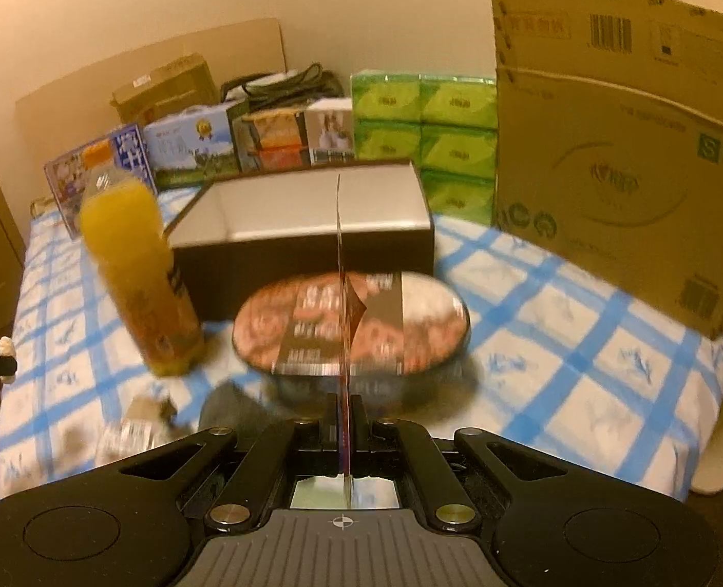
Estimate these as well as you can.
**Question:** In this picture, how far from the camera is the spot at pixel <399, 27>? Round it. Reply in plain English.
**Answer:** 114 centimeters from the camera.

**Question:** Give a pixel on a large cardboard box, and its distance along the optical axis in cm.
**Answer:** <620, 145>, 37 centimeters

